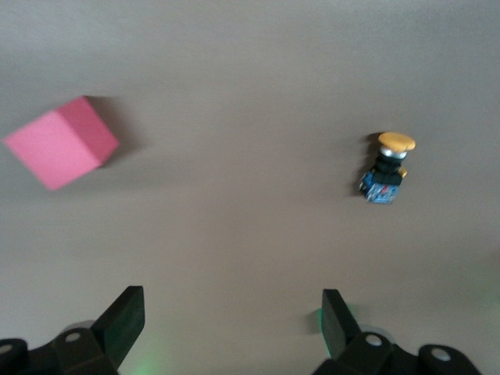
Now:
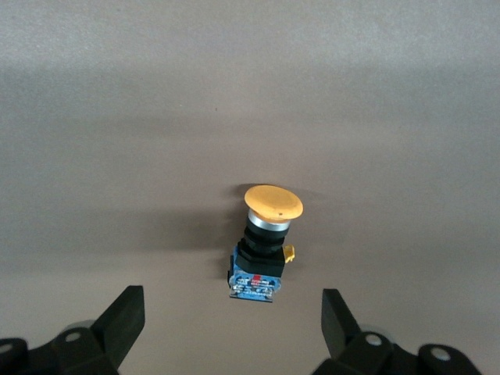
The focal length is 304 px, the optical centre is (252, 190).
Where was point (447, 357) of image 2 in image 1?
on the gripper
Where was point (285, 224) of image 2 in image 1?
[404, 154]
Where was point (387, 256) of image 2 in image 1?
[455, 171]
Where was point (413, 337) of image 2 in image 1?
[469, 225]
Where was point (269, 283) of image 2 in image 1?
[391, 190]
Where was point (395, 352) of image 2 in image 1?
on the gripper
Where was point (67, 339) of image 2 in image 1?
on the gripper
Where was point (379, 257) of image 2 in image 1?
[450, 172]
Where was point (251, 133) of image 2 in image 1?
[379, 102]
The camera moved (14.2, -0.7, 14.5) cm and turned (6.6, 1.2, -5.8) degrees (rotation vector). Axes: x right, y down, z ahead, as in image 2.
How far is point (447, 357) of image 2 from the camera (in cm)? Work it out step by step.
Same point in image 1: it moves with the camera, so can't triangulate
Depth ≈ 9.3 cm
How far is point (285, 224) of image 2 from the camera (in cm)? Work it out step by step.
Same point in image 1: (404, 154)
Lens distortion: small
With the camera's turn undone = (404, 154) rotated by (-6.6, -1.2, 5.8) degrees = (397, 204)
Shift in x = 397 − 285 = 112 px
Pixels from centre = 397 − 252 = 145 px
Depth = (focal length × move right − pixels from centre × move ahead) ÷ shift = (304 × 14.2 − 145 × 14.5) ÷ 112 = (4316.8 − 2102.5) ÷ 112 = 2214.3 ÷ 112 = 19.8 cm
